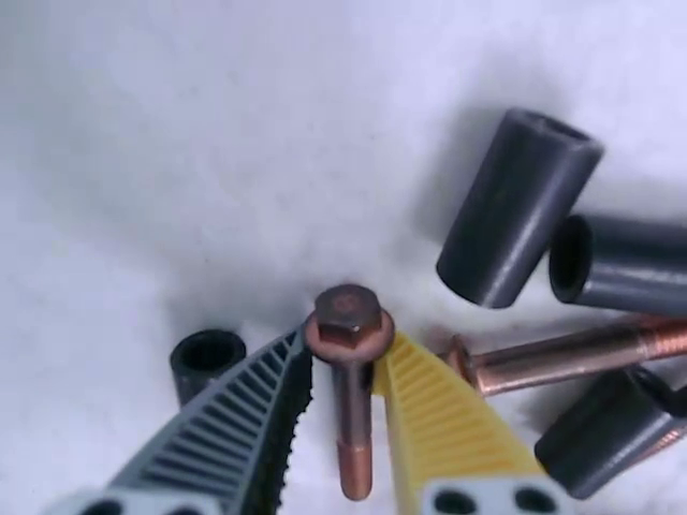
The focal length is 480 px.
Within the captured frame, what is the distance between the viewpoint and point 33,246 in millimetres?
117

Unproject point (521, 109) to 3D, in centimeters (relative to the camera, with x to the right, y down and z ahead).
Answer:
(3.3, -2.9, 9.2)

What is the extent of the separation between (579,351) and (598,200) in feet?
0.12

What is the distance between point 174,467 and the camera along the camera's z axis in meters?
0.09

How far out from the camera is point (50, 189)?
10.9 centimetres

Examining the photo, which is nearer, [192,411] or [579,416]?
[192,411]

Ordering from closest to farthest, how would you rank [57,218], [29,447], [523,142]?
1. [523,142]
2. [57,218]
3. [29,447]

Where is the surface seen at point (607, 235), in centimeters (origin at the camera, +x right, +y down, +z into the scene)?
(5.2, -0.5, 9.6)

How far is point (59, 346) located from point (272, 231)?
0.237ft

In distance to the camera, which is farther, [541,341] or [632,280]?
[541,341]

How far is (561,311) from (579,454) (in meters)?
0.04

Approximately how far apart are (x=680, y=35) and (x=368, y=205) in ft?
0.21

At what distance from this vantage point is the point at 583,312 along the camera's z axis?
0.12 m

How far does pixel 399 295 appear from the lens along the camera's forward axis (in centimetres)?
11.6

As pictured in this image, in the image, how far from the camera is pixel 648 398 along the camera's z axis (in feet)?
0.37

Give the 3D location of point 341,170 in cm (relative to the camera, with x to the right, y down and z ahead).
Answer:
(-0.1, -1.9, 10.0)

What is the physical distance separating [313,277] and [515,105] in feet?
0.18

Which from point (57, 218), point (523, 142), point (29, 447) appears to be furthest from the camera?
point (29, 447)

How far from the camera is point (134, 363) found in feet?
0.44

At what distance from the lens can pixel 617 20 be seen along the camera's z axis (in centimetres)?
8.4

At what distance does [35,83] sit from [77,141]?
1.3 cm

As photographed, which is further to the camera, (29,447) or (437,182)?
(29,447)

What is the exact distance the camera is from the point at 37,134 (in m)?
0.10
